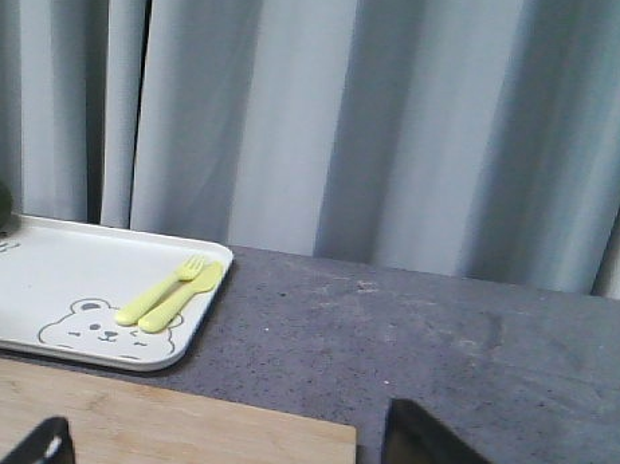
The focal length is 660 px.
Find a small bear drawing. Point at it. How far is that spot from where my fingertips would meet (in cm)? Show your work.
Where the fingertips would meet: at (238, 458), depth ≈ 11.7 cm
Small bear drawing: at (89, 331), depth ≈ 55.9 cm
Ahead = object depth − fingertip depth = 55.9 − 11.7 = 44.2 cm
Right of the fingertips ≈ -11.5 cm
Down from the fingertips ≈ 1.5 cm
Total distance = √(ahead² + right² + down²) = √(44.2² + (-11.5)² + 1.5²) = 45.7 cm
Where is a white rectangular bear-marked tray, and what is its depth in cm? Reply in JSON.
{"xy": [42, 288], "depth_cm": 62.7}
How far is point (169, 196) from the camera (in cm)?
78.5
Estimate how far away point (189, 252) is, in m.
0.725
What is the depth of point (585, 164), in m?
0.696
